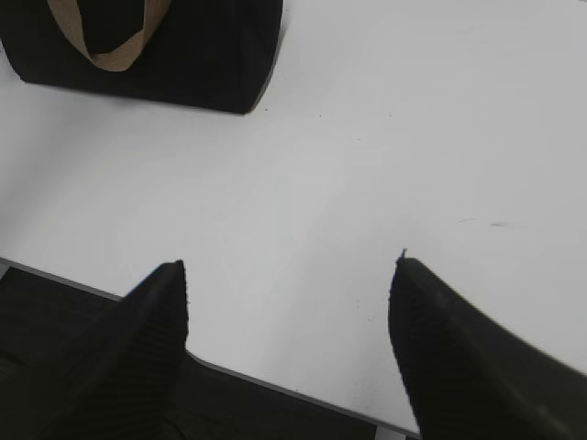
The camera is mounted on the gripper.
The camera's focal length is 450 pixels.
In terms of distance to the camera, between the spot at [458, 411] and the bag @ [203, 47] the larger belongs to the bag @ [203, 47].
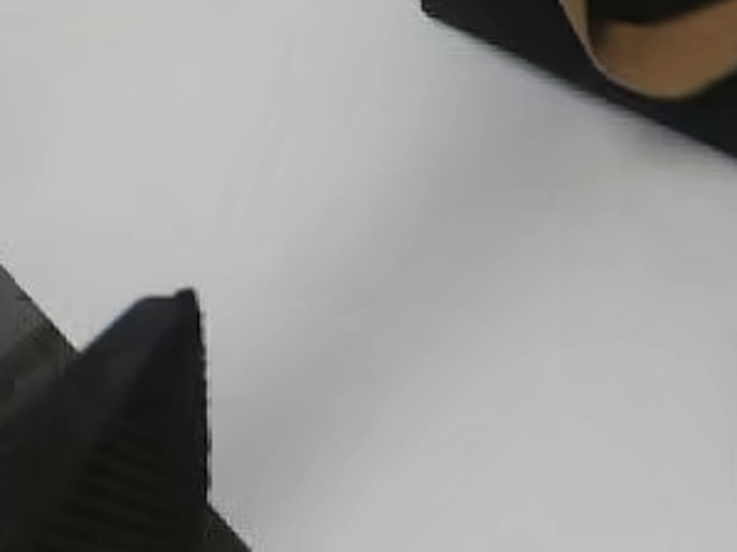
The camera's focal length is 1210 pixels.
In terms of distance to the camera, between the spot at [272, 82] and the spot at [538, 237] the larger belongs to the spot at [272, 82].
